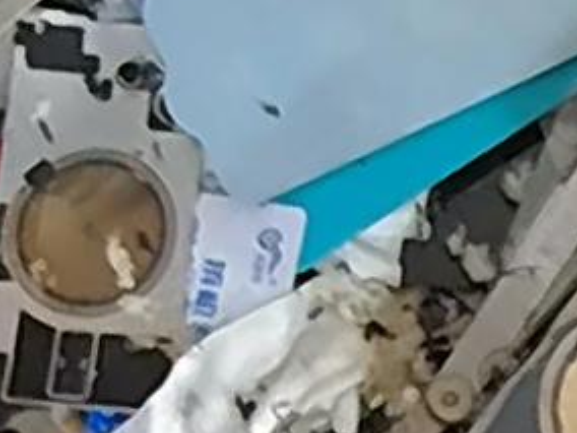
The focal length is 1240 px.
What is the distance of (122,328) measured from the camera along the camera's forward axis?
38.3 cm

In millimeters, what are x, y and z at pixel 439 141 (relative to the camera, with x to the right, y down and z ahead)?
(47, -23, 385)

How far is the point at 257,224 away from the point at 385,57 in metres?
0.066

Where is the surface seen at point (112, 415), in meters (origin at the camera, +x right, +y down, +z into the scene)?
(-0.053, 0.060, 0.376)

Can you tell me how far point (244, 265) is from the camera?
1.254 feet

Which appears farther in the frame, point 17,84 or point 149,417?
point 17,84

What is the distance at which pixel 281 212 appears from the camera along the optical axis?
0.383 m

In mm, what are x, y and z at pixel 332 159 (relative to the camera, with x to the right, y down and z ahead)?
(14, -18, 383)

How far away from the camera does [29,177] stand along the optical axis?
0.400 metres

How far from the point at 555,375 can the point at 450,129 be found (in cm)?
11.1

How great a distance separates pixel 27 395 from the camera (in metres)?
0.379

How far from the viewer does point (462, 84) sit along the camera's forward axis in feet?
1.271

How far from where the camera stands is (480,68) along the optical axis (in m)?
0.388

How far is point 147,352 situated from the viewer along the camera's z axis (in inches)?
14.85

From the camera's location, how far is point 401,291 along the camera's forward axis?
0.385 m

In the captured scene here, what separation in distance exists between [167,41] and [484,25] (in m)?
0.101

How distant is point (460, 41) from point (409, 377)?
10.7cm

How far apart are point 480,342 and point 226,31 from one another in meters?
0.124

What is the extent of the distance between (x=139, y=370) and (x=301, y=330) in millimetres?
51

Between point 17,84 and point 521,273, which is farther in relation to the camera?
point 17,84
